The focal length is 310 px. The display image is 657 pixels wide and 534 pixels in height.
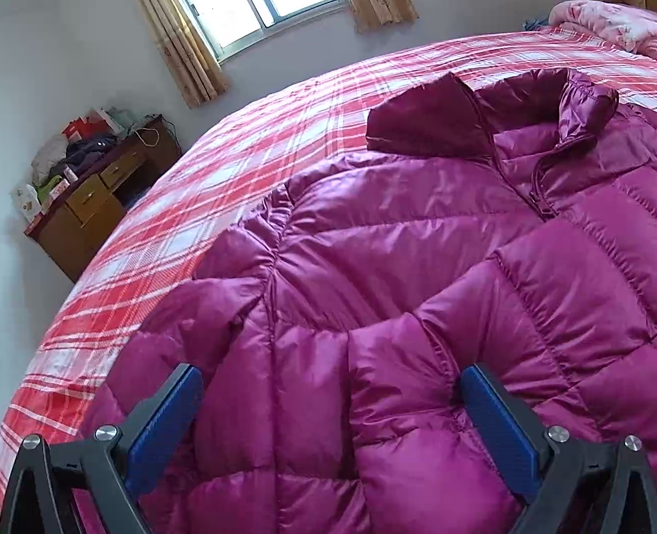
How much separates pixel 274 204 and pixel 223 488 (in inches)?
8.20

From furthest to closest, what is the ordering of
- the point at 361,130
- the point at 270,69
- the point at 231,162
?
the point at 270,69 > the point at 231,162 > the point at 361,130

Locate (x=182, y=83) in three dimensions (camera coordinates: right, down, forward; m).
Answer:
(-1.010, -1.276, 1.723)

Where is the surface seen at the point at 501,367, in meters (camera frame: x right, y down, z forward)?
(0.063, 0.036, 0.097)

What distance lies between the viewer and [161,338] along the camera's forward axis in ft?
0.471

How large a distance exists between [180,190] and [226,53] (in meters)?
1.869

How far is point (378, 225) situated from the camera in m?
0.174

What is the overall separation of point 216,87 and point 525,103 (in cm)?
211.3

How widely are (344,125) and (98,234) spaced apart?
5.204 ft

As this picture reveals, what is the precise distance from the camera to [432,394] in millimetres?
95

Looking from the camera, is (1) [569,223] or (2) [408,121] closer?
(1) [569,223]

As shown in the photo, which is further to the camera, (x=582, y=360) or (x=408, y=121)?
(x=408, y=121)

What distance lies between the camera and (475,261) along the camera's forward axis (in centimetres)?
14.0

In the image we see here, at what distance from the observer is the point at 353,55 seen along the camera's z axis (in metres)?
1.667

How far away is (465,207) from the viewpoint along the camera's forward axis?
0.165 metres

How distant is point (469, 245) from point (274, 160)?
1.154 feet

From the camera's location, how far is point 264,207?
25.0 centimetres

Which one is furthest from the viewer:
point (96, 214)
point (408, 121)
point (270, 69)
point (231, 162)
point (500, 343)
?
point (270, 69)

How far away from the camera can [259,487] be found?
0.081 m

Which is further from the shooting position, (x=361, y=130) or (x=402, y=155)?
(x=361, y=130)

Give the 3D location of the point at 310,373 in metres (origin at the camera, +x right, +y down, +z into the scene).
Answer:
(-0.007, 0.039, 0.111)

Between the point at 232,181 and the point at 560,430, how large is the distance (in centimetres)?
46.7

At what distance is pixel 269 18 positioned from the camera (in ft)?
5.149
